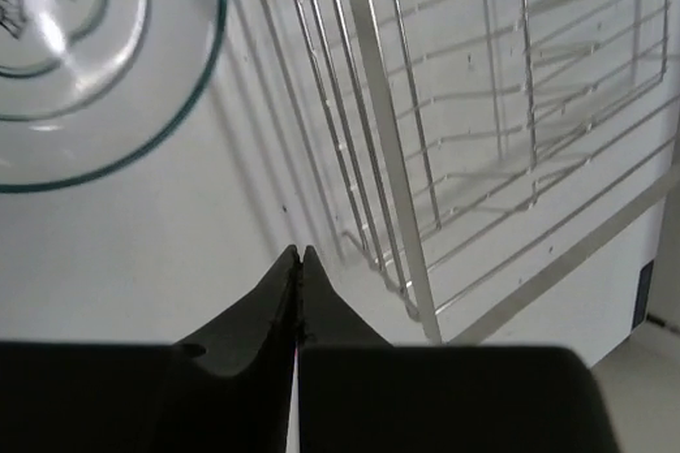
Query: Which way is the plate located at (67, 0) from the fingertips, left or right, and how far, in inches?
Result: left 4.3 in
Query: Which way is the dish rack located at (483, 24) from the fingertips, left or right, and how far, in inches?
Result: right 4.9 in
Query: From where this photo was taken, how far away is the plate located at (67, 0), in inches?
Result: roughly 9.0 in
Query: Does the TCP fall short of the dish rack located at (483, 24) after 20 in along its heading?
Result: nope
